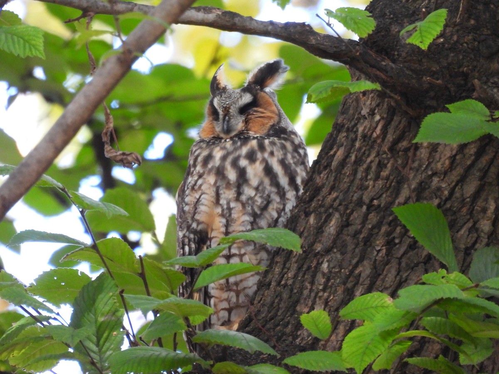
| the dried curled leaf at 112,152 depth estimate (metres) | 0.856 |
